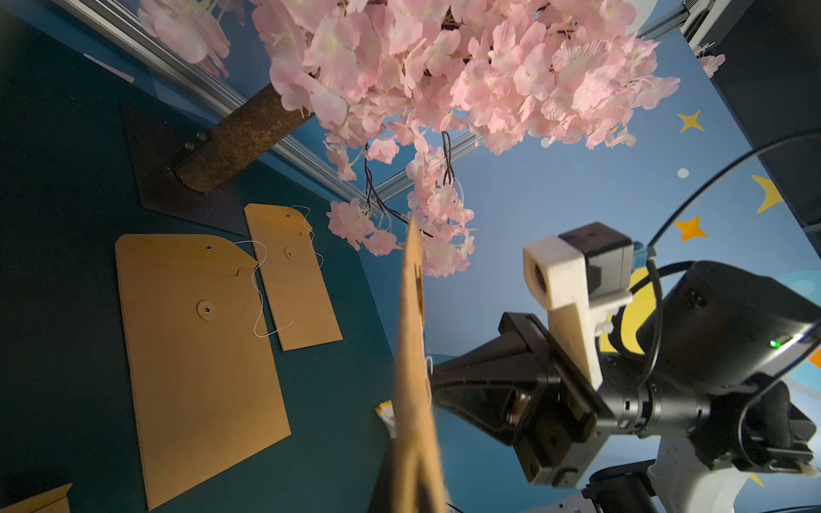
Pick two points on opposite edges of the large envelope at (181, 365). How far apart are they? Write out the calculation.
Actual span ≈ 15.6 cm
Edge pixels: (130, 373), (271, 353)
Apparent span = √((271 - 130)² + (373 - 353)²) = 142 px
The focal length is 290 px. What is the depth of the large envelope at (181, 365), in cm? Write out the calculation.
Depth = focal length · actual span / apparent span = 290 · 15.6 / 142 = 31.9 cm
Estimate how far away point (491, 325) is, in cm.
77.8
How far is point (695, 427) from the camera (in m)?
0.200
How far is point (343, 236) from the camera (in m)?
0.371
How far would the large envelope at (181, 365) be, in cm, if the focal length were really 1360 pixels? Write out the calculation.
Depth = focal length · actual span / apparent span = 1360 · 15.6 / 142 = 149.4 cm
